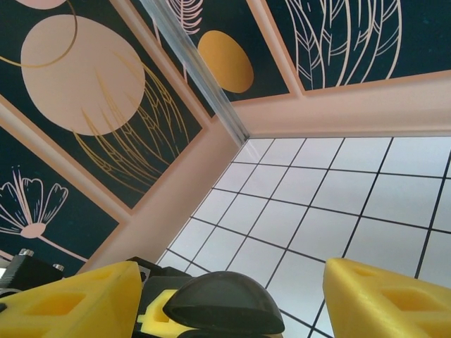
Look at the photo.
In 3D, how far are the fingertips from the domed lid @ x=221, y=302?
The straight-line distance between the gripper tips and the domed lid @ x=221, y=302 is 1.2 centimetres.
